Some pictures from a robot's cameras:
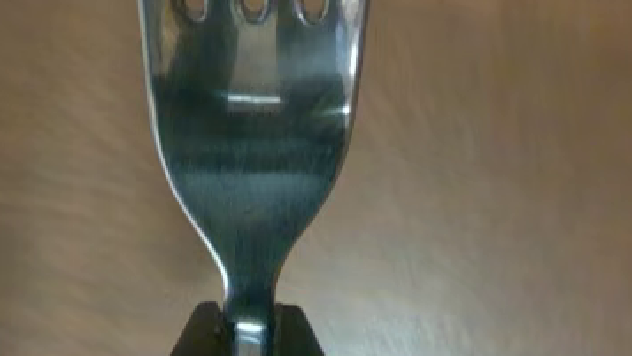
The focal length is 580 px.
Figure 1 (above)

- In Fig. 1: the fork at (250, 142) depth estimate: 8 cm.
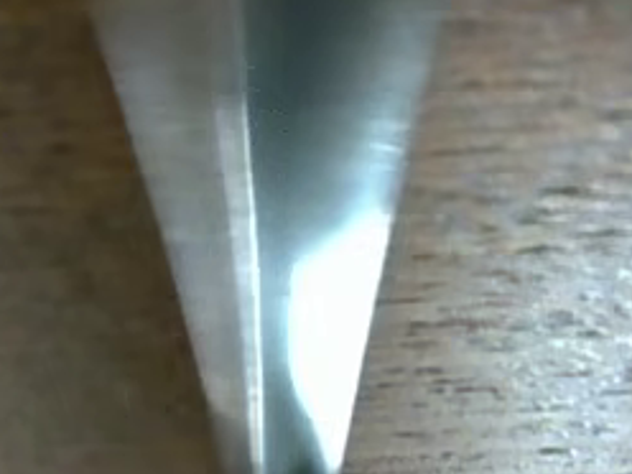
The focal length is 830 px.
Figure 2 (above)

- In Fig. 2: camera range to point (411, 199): 6 cm.
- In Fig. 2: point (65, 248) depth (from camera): 7 cm.
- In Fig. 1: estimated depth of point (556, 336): 22 cm.
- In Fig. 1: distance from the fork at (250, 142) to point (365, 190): 13 cm.
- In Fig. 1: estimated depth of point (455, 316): 22 cm.
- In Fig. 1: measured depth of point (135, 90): 19 cm.
